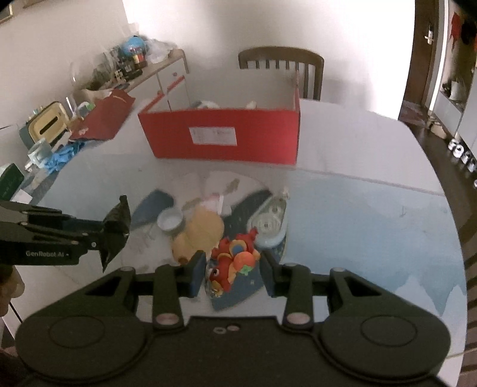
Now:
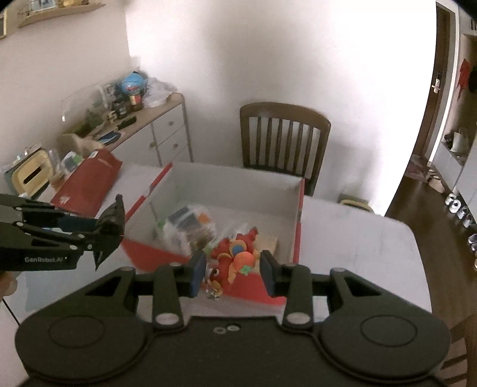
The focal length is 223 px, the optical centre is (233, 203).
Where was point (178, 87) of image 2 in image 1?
[178, 44]
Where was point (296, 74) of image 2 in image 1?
[286, 20]
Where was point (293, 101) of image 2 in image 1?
[286, 44]
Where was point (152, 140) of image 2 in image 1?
[159, 88]
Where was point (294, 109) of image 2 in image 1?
[288, 50]
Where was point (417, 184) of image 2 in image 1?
[420, 131]
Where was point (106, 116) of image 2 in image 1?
[113, 74]
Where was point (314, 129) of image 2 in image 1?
[309, 65]
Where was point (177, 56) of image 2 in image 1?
[174, 17]
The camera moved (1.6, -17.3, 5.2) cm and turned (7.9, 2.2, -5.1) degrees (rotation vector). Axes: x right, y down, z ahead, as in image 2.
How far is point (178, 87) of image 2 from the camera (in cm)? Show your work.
Same point in image 1: (178, 44)
Lens distortion: too large to triangulate
Estimated depth ≈ 109.4 cm
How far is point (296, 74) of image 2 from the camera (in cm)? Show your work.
Same point in image 1: (286, 20)
Lens distortion: too large to triangulate
Estimated depth ≈ 87.5 cm
